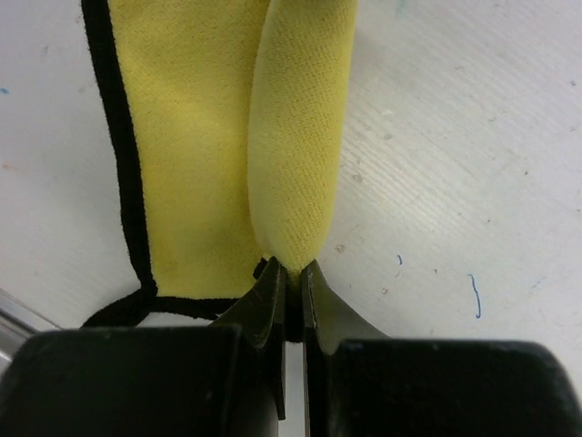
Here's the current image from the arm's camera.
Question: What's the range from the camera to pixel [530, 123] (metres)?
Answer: 0.176

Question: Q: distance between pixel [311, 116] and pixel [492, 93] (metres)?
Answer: 0.108

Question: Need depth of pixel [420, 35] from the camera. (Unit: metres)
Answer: 0.171

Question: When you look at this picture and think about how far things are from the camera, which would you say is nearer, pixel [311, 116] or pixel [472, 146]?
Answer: pixel [311, 116]

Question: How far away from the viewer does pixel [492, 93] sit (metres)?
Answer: 0.174

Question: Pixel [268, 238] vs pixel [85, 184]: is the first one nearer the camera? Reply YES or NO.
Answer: YES

